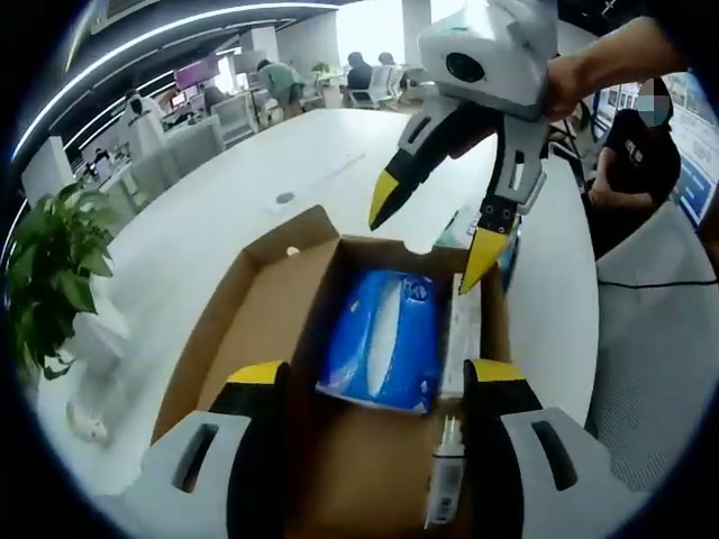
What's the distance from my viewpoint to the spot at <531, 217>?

Approximately 372 mm.

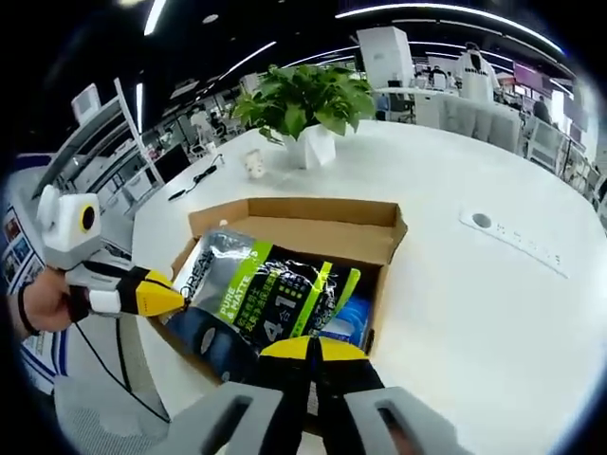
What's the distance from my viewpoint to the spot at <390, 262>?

Approximately 172 mm.

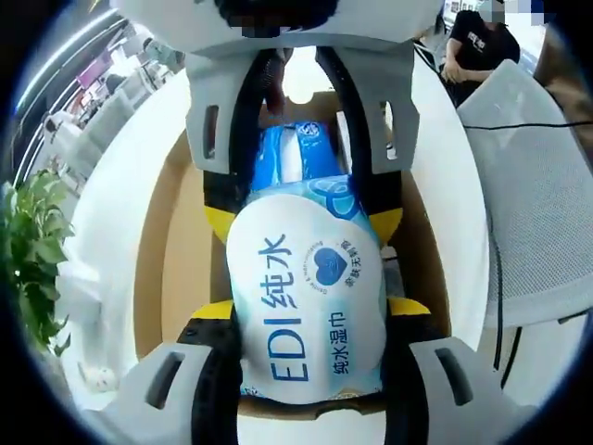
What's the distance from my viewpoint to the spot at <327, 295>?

Approximately 80 mm.

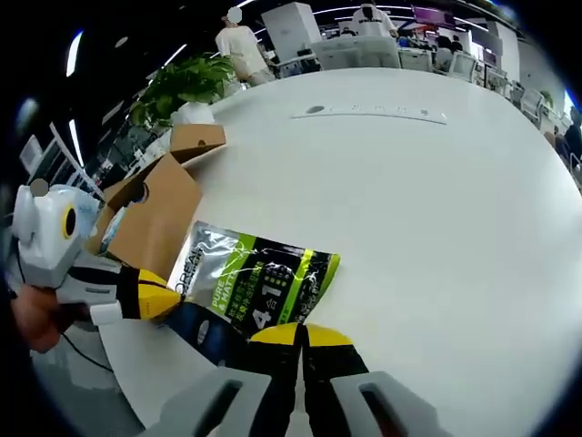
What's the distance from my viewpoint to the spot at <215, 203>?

Approximately 236 mm.

